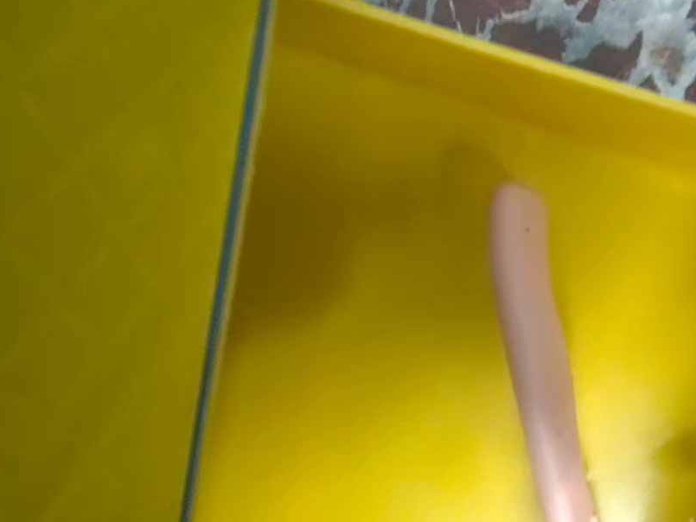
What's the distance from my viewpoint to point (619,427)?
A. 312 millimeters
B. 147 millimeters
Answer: B
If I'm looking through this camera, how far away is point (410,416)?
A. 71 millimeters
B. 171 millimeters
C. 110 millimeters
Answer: B
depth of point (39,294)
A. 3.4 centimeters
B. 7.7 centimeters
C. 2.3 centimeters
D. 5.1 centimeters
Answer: B
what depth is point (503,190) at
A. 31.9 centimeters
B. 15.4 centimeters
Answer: B
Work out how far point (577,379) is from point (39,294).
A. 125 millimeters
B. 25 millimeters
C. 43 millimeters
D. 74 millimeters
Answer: A
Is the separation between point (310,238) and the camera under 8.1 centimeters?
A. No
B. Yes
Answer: A
